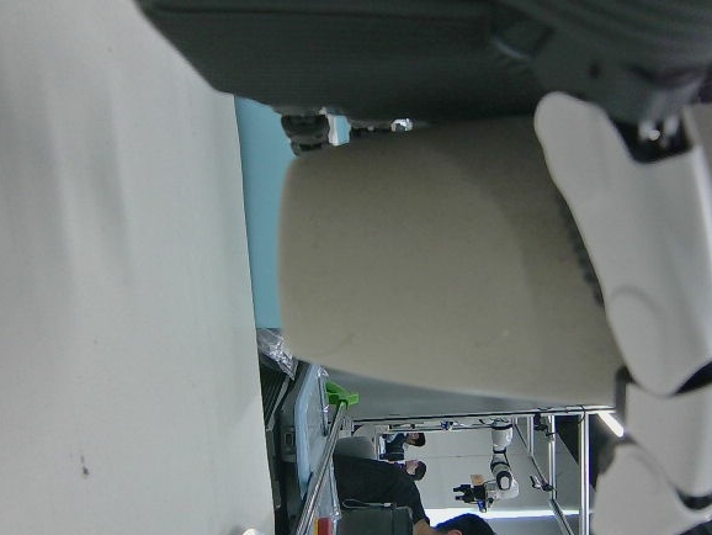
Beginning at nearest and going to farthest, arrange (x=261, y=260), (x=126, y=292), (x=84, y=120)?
(x=84, y=120) < (x=126, y=292) < (x=261, y=260)

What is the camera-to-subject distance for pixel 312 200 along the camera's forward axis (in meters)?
0.12

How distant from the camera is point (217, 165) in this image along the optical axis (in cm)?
47.4

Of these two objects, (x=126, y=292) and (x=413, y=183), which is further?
(x=126, y=292)

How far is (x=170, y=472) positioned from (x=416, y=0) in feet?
1.13

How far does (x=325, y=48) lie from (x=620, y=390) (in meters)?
0.07

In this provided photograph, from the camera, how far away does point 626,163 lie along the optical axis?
0.07 m

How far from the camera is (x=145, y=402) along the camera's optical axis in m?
0.32

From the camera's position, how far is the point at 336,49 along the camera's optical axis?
3.23 inches

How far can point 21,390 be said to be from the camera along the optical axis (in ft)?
0.72

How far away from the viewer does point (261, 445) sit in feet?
1.87

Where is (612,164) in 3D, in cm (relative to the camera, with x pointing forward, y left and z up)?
(7.5, -3.4, 1.4)

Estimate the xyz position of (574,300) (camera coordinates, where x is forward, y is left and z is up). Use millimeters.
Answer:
(99, -38, -6)

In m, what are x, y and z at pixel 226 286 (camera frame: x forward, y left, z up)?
(0.481, 0.109, -0.016)

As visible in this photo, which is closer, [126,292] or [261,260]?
[126,292]

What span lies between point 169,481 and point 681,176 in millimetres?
348

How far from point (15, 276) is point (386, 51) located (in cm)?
19.6

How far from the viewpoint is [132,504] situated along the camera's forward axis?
0.30 metres

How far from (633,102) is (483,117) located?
0.139 ft

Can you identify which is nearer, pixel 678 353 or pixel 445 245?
pixel 678 353

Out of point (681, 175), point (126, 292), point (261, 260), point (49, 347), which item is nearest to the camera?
point (681, 175)

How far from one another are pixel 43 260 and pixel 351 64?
0.20 m

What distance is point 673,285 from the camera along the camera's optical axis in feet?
0.24
